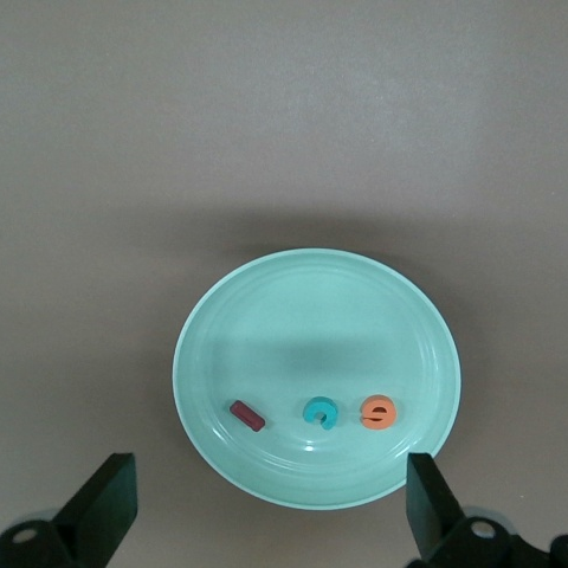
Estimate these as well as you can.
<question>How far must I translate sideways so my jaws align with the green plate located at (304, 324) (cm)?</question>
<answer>1.2 cm right</answer>
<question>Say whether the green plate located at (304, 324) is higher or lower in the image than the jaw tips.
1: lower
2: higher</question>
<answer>2</answer>
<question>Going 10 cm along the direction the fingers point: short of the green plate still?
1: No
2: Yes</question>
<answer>2</answer>
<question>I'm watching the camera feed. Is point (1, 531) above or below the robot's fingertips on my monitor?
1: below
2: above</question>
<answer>1</answer>
